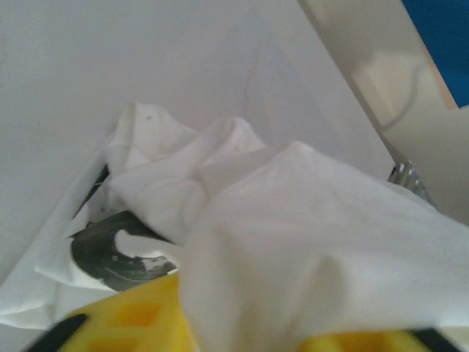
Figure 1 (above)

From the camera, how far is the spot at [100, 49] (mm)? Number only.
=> 281
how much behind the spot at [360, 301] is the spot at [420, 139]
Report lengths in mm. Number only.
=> 542
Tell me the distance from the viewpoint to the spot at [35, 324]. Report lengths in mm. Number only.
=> 198
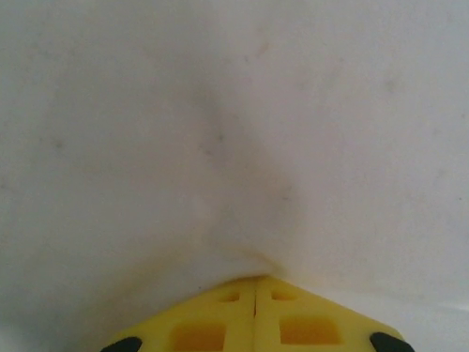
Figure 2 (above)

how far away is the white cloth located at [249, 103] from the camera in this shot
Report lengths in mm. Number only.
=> 82
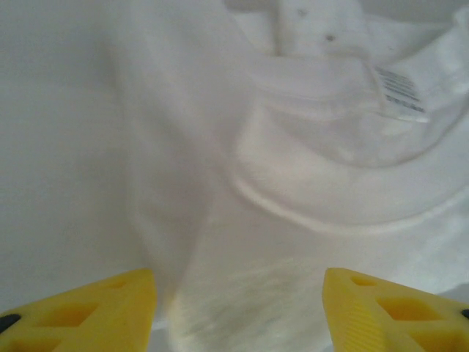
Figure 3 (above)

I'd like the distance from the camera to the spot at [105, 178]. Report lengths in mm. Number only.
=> 125
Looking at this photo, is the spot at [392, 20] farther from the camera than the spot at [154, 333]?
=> yes
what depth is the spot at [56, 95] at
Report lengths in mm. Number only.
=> 118
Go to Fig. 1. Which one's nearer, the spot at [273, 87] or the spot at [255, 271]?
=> spot at [255, 271]
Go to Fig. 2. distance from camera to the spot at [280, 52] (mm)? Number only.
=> 82
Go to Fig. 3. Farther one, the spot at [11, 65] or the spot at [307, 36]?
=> spot at [307, 36]
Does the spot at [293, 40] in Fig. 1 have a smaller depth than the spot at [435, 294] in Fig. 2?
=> no
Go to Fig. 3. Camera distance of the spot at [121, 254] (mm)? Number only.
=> 127
